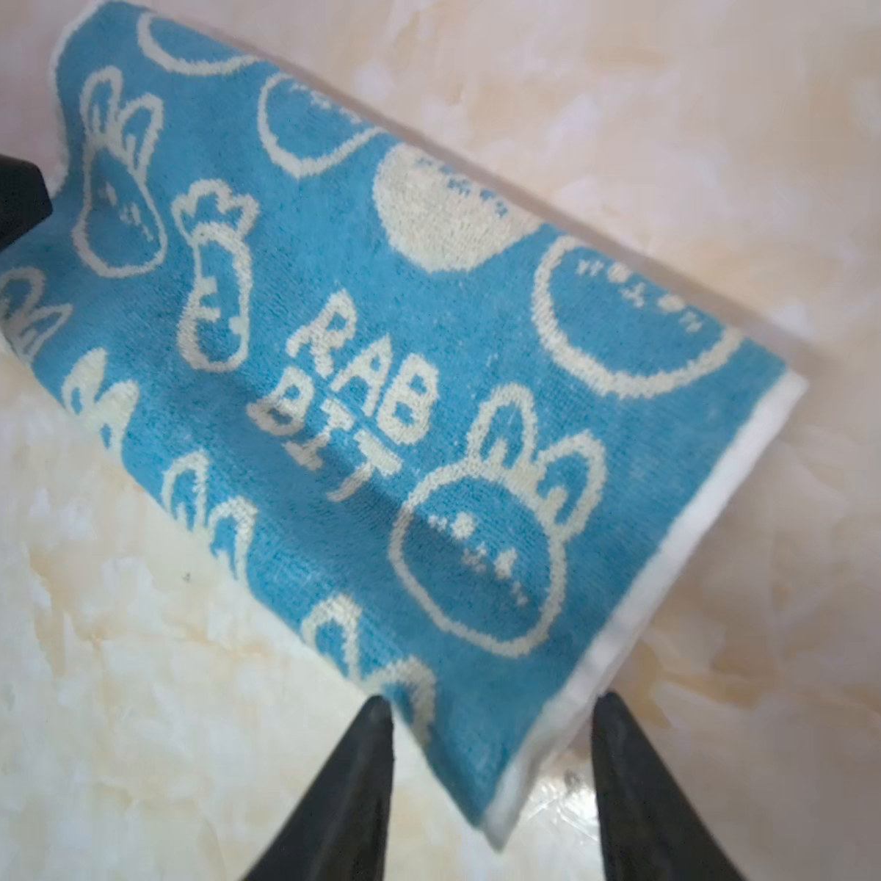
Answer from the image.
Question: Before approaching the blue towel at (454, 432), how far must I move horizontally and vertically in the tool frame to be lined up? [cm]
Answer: The sideways and vertical offset from the gripper's axis to the blue towel at (454, 432) is 0.7 centimetres left and 3.0 centimetres up.

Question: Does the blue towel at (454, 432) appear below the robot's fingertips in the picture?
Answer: No.

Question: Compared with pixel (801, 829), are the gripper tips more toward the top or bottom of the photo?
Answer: The gripper tips are nearer the top of the photo than pixel (801, 829).

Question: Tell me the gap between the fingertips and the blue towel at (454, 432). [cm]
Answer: The straight-line distance between the gripper tips and the blue towel at (454, 432) is 6.6 centimetres.

